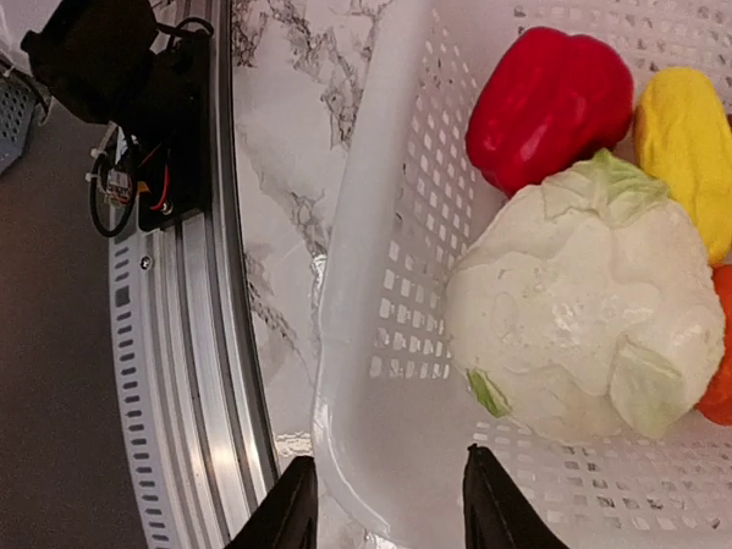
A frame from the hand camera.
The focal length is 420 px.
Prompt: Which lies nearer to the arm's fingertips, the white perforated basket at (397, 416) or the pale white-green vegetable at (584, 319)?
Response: the white perforated basket

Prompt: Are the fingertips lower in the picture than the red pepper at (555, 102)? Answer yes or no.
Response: yes

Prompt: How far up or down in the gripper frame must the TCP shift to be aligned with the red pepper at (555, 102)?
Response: up: 0.078 m

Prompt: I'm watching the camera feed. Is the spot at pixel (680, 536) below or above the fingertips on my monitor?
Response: below

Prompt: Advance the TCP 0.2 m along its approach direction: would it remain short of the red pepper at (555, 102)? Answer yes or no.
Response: no

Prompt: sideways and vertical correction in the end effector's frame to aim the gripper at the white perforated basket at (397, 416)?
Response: right: 0.005 m, down: 0.027 m

